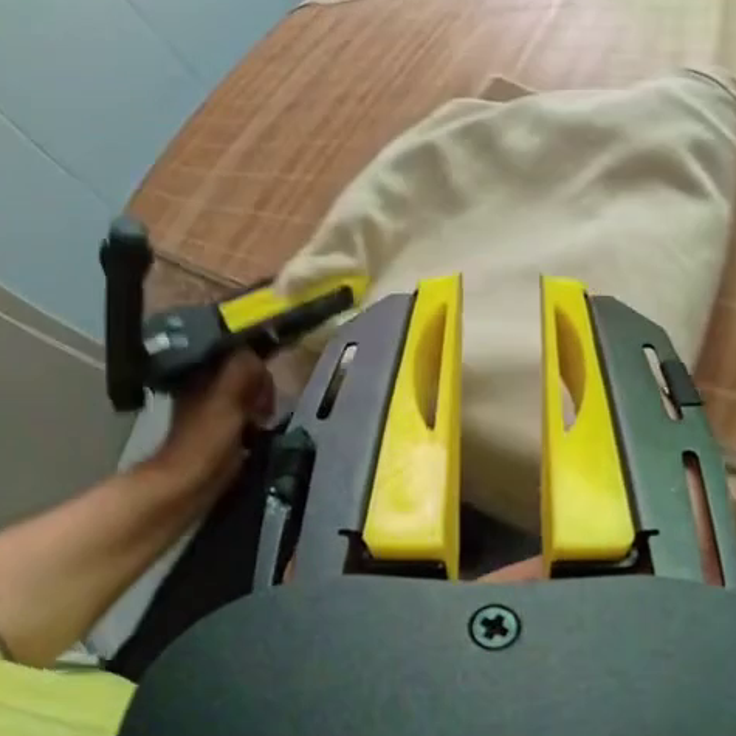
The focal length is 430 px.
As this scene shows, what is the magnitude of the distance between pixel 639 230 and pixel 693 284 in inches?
2.00

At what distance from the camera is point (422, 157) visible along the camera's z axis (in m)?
0.369

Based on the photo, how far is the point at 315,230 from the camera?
1.589 feet

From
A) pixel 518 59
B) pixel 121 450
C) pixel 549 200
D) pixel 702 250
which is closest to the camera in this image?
pixel 702 250

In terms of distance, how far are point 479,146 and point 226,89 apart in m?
0.819

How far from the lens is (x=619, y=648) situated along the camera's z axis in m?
0.042

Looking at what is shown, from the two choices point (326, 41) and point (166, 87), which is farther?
point (166, 87)

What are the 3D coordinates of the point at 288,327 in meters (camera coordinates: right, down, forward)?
(-0.061, -0.029, 0.335)

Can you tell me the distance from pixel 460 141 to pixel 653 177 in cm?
18.5

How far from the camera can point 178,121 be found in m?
1.386

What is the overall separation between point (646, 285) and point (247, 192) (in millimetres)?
573

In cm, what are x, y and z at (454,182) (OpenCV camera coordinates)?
(7.2, -16.6, 35.7)

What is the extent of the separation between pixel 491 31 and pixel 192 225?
0.551 m

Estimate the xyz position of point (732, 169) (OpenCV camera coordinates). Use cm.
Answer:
(26.0, -14.1, 21.3)

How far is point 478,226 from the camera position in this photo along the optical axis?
1.080 feet

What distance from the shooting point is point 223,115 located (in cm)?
81.7

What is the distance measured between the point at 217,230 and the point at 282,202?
130 millimetres

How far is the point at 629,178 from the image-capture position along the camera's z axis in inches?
9.59

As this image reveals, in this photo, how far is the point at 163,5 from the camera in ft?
3.739

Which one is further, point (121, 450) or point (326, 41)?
point (121, 450)

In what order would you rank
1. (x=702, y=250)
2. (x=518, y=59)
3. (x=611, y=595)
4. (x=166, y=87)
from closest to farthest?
(x=611, y=595) < (x=702, y=250) < (x=518, y=59) < (x=166, y=87)

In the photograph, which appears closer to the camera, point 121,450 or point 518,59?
point 518,59

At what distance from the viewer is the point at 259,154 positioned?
2.141 feet
